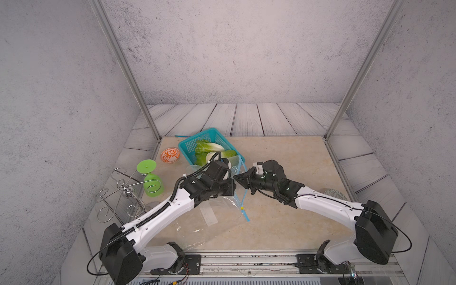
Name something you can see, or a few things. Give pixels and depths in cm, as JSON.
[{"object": "green plastic goblet", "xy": [153, 186], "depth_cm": 68.0}, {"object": "metal wire cup rack", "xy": [127, 189], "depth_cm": 65.0}, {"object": "orange patterned bowl", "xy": [170, 154], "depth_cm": 111.1}]
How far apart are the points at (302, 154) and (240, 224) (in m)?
0.590
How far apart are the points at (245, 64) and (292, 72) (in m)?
0.252
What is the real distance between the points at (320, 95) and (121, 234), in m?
1.107
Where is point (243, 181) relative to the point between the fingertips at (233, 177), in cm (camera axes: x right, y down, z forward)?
3.8, 0.6, -6.7
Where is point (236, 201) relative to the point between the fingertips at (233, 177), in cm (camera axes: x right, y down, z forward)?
1.2, 10.5, -0.3
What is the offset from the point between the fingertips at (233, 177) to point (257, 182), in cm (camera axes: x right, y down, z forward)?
9.1, 0.7, -8.7
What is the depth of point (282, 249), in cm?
79.9
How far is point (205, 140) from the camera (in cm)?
114.4
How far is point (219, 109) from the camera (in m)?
1.118
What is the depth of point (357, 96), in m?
0.979
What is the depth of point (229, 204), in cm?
77.5
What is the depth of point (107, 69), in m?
0.785
